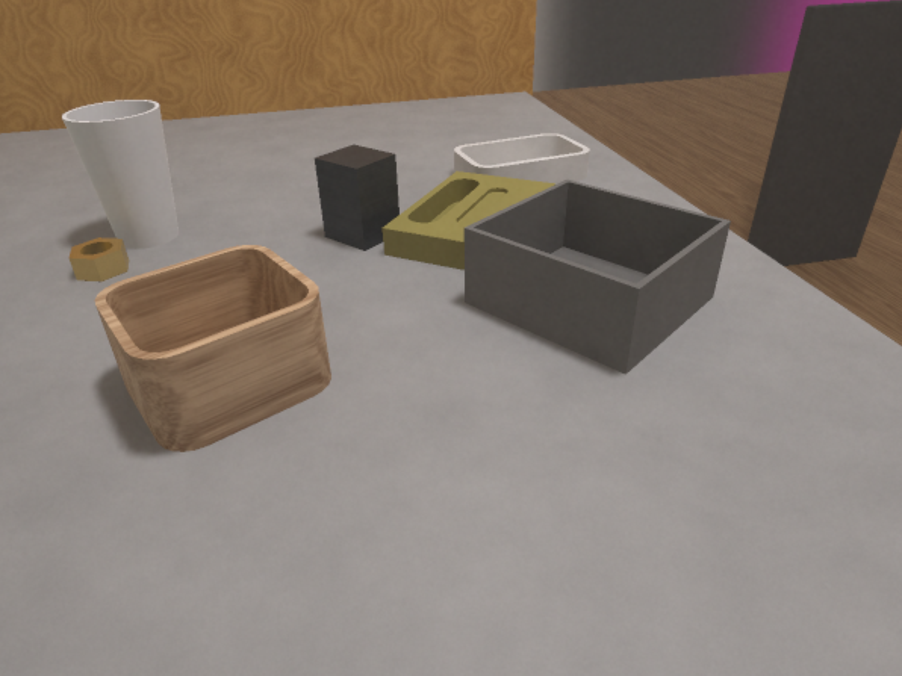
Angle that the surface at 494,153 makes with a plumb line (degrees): 0 degrees
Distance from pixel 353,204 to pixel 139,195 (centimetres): 18.2 cm
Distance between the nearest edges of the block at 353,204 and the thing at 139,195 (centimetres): 13.1 cm
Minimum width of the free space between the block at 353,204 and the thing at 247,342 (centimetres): 12.4 cm
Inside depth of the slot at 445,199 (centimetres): 2.3 cm
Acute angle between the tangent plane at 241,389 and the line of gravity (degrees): 0 degrees
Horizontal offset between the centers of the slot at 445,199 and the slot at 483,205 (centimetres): 3.7 cm
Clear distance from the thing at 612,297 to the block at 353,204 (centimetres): 12.2 cm
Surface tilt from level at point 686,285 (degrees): 90 degrees
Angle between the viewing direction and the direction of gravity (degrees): 56 degrees
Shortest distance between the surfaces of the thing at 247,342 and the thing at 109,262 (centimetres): 14.1 cm
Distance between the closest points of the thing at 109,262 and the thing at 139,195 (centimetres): 1.9 cm
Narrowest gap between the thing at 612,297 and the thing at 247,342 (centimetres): 11.6 cm
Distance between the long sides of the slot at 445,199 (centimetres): 2.9 cm
